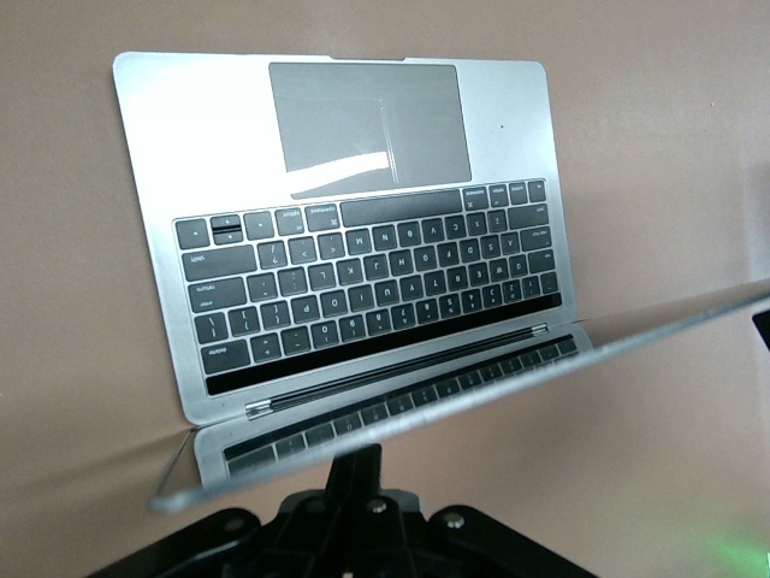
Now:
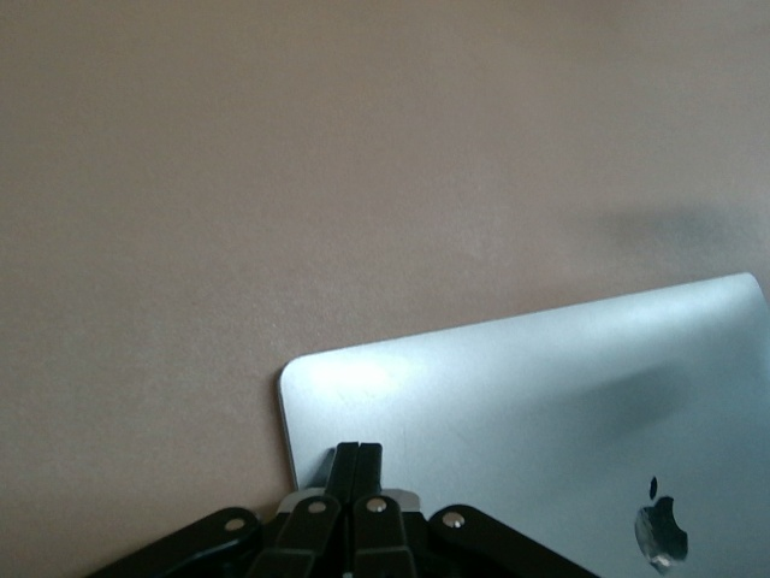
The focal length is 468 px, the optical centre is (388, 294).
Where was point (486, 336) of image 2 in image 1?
[281, 65]
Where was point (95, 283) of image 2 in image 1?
out of view
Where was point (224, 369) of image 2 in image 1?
[77, 54]
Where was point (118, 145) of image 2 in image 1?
out of view
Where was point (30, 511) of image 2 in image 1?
out of view
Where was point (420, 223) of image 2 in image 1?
out of view
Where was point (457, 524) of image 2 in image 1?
on the gripper
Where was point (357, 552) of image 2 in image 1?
on the gripper
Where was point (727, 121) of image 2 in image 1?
out of view
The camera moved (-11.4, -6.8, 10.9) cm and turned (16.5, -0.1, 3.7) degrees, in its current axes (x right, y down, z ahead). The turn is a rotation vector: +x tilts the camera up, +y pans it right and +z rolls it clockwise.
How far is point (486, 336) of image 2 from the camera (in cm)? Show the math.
In image 1: (281, 65)
Lens distortion: small
Without the rotation = (281, 65) rotated by (-16.5, 0.1, -3.7) degrees = (282, 221)
Disparity in x = 282 − 486 = -204 px
Pixels from centre = 282 − 388 = -106 px
Depth = (focal length × move right − pixels from centre × move ahead) ÷ disparity = (468 × (-11.4) − (-106) × 10.9) ÷ (-204) = (-5335.2 − (-1155.4)) ÷ (-204) = -4179.8 ÷ (-204) = 20.5 cm
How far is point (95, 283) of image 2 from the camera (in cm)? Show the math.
In image 1: out of view, so can't triangulate
Estimated depth ≈ 15.3 cm
